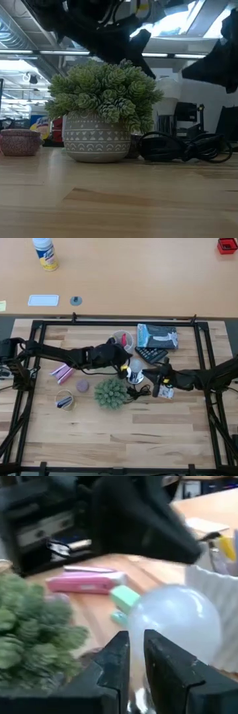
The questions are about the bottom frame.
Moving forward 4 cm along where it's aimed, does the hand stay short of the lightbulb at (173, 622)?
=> No.
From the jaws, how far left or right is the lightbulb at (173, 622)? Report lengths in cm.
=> Right: 2.1 cm.
